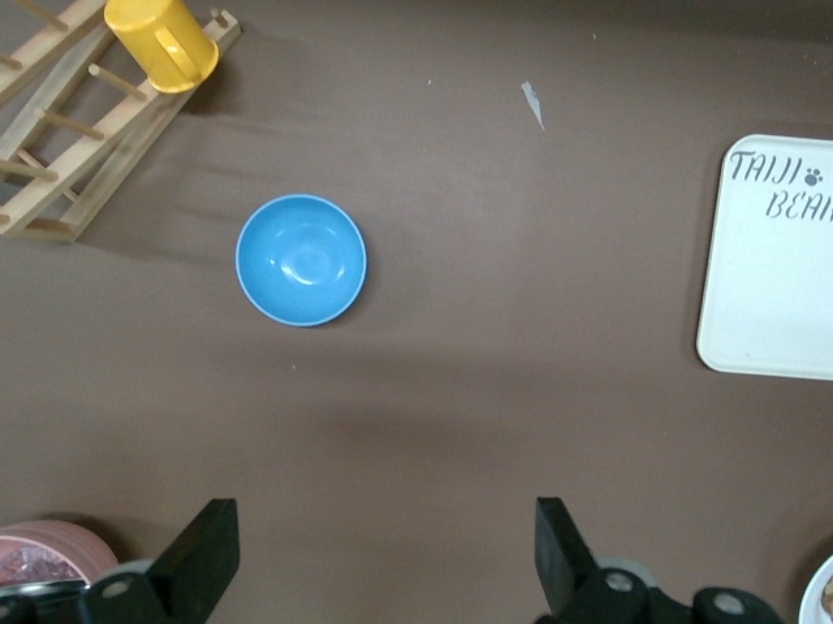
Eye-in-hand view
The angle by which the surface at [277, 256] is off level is 24°.
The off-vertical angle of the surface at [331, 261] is 83°.
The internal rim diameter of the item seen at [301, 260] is 5 inches.
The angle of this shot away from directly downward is 6°.
